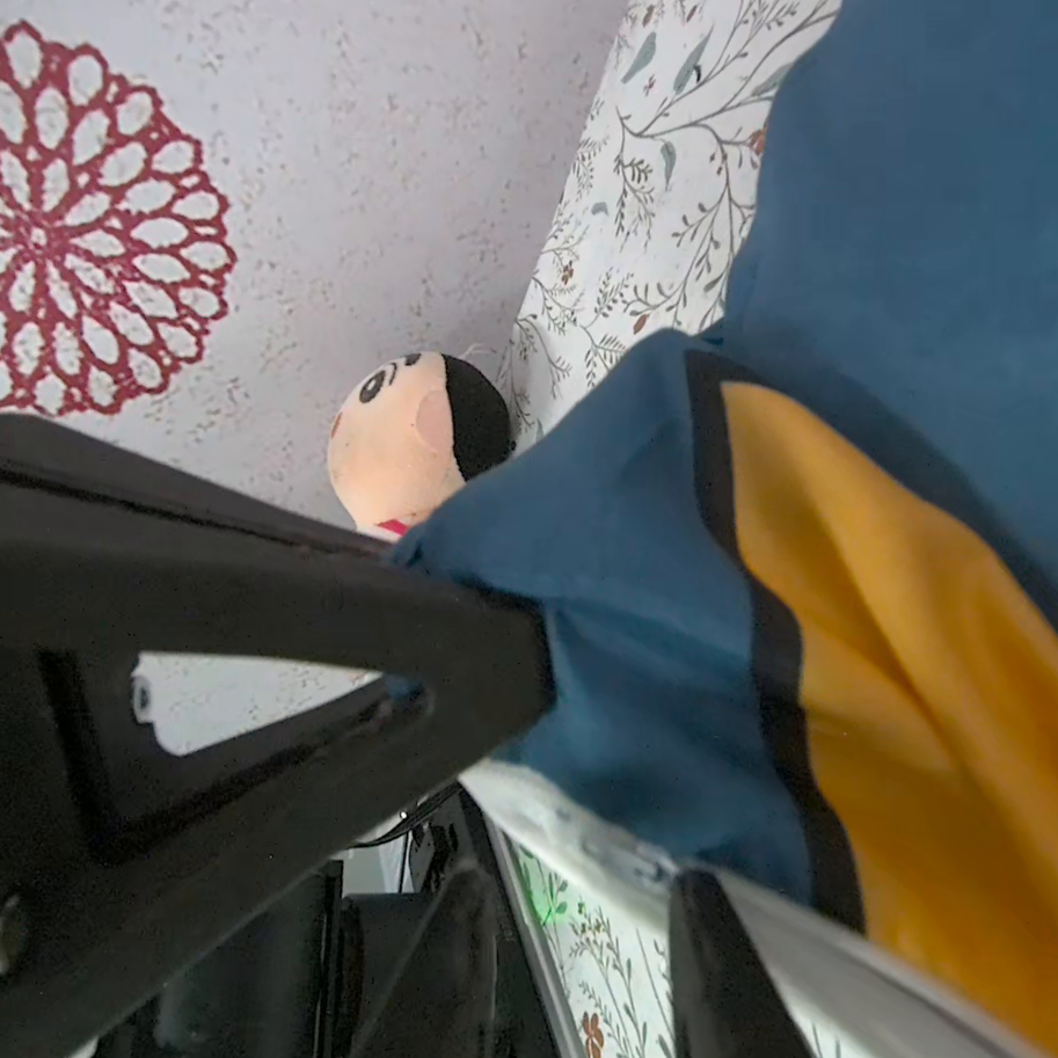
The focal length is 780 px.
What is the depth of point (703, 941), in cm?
8.0
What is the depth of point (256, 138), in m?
0.481
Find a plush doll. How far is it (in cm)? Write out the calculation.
Position in the image: (423, 424)
Edge pixels: (336, 492), (487, 379)
Span in the image = sqrt((487 - 336)**2 + (492 - 379)**2) = 189 px
Actual span ~ 10.7 cm
Depth = focal length * actual span / span in the image = 780 * 10.7 / 189 = 44.2 cm
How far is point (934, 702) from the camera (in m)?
0.091
